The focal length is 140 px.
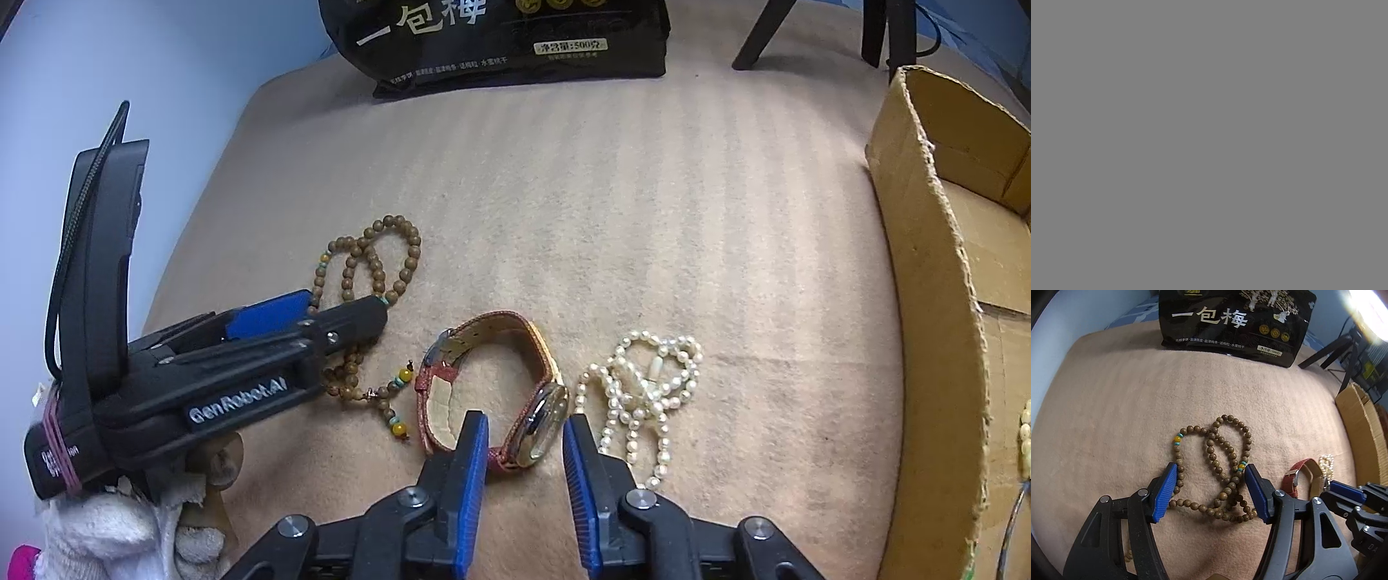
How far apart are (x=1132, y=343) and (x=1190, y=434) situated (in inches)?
8.44

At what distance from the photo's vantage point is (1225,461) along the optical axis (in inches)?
4.94

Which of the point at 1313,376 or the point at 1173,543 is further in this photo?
the point at 1313,376

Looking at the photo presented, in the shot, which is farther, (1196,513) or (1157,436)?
(1157,436)

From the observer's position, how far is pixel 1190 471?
118 mm

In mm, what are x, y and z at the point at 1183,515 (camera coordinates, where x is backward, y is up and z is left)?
(-101, -73, 23)

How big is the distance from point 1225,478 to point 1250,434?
5.5cm

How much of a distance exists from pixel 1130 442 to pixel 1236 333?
20.6 cm

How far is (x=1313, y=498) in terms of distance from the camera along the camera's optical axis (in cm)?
6.1

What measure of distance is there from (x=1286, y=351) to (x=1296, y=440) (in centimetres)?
15.5

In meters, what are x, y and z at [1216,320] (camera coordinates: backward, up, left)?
(-0.155, 0.162, -0.010)

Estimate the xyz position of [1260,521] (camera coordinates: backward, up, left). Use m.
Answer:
(-0.104, -0.088, -0.049)

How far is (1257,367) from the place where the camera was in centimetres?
19.2

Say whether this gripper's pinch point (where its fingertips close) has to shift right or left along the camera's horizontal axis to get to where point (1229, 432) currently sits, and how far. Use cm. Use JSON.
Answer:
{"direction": "right", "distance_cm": 2.1}

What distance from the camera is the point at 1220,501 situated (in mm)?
104

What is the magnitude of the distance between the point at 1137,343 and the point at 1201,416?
0.197 meters

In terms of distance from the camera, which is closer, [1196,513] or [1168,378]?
[1196,513]

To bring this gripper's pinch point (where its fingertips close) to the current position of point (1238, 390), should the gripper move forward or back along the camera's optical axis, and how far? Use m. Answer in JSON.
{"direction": "forward", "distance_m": 0.035}

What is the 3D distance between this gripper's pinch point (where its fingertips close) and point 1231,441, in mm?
32

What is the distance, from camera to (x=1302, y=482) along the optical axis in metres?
0.123

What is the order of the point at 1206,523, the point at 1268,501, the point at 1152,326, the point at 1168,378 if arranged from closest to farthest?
the point at 1268,501
the point at 1206,523
the point at 1168,378
the point at 1152,326

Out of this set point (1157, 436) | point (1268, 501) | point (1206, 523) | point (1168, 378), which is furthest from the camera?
point (1168, 378)

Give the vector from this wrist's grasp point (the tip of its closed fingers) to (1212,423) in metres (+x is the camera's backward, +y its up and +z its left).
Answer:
(-0.010, 0.042, -0.003)

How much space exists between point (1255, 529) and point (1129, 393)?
0.667ft

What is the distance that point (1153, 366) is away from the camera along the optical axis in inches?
6.53

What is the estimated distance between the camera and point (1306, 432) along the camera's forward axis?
0.503 ft

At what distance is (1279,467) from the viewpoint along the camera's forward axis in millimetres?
129
